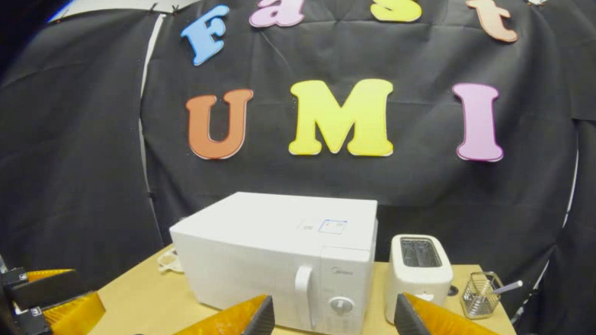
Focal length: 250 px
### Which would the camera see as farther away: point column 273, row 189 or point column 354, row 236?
Farther: point column 273, row 189

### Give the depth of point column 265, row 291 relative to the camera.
That's 39.6 cm.

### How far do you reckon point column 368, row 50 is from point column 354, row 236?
Best guess: 75.8 cm.

